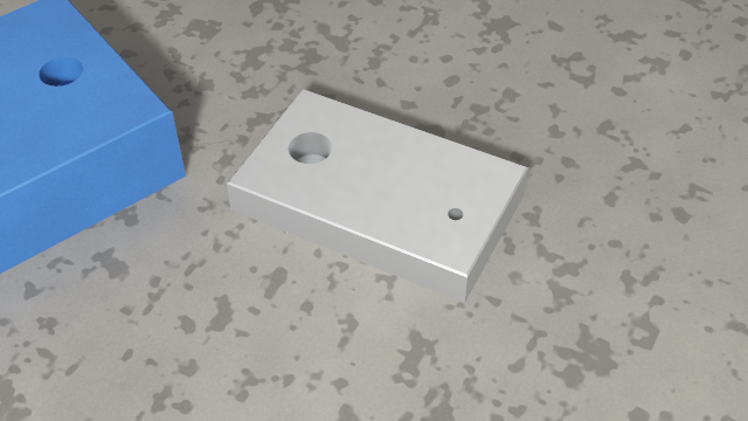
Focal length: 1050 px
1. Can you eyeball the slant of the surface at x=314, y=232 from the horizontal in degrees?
90
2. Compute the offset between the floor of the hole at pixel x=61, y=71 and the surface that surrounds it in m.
0.009
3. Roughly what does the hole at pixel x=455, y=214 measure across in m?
0.004
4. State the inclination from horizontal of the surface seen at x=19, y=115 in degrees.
0
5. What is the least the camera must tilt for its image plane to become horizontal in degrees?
41
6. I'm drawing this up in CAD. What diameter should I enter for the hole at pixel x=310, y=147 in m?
0.012
